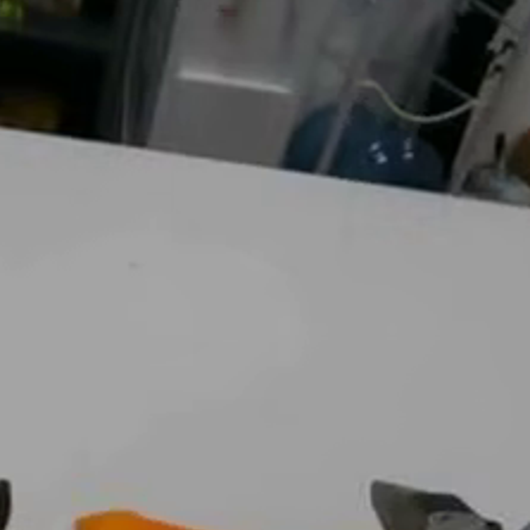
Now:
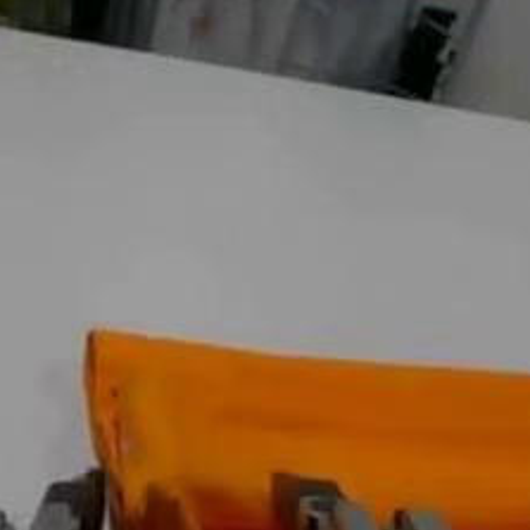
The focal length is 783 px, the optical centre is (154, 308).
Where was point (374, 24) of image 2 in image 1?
[419, 7]
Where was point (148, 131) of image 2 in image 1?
[189, 348]
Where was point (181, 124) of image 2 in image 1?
[236, 319]
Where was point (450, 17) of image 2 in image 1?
[506, 2]
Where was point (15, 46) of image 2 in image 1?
out of view
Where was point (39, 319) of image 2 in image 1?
out of view
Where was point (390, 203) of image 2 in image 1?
out of view
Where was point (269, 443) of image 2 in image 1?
out of view
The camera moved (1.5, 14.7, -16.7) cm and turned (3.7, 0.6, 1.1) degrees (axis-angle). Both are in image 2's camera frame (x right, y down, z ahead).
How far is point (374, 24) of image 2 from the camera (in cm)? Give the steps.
Match in image 1: (419, 7)
Lens distortion: small
Without the rotation = (419, 7) rotated by (-3.7, -0.6, -1.1) degrees = (399, 60)
Parallax in y = 60 - 24 = 36 px
Pixels from centre = 60 - 308 = -248 px
Depth = (focal length · move down - pixels from centre · move ahead) / parallax = (783 · 14.7 - (-248) · (-16.7)) / 36 = (11510.1 - 4141.6) / 36 = 7368.5 / 36 = 204.7 cm
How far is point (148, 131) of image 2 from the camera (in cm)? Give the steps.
Match in image 1: (189, 348)
Lens distortion: small
Without the rotation = (189, 348) rotated by (-3.7, -0.6, -1.1) degrees = (182, 398)
Parallax in y = 398 - 131 = 267 px
Pixels from centre = 398 - 308 = 90 px
Depth = (focal length · move down - pixels from centre · move ahead) / parallax = (783 · 14.7 - 90 · (-16.7)) / 267 = (11510.1 - (-1503)) / 267 = 13013.1 / 267 = 48.7 cm
